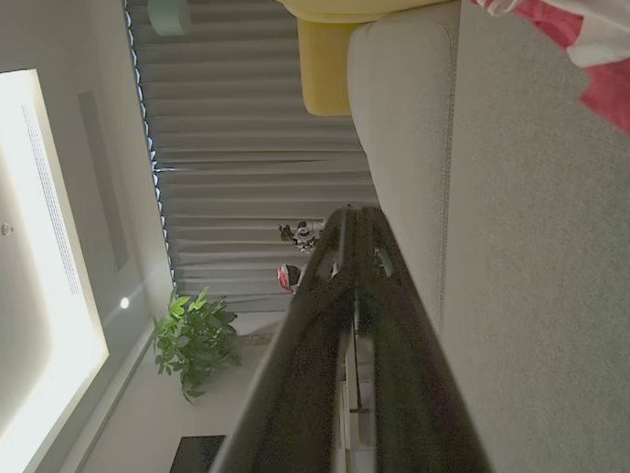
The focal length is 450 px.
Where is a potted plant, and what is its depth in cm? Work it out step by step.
Pixel: (191, 338)
Edges: (158, 366), (228, 311)
Size in the image = √((228 − 158)² + (366 − 311)²) = 89 px
Physical size ≈ 69.3 cm
Distance = focal length × physical size ÷ size in the image = 450 × 69.3 ÷ 89 = 350.4 cm
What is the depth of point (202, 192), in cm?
408.4
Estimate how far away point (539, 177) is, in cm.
23.6
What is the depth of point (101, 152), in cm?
366.7
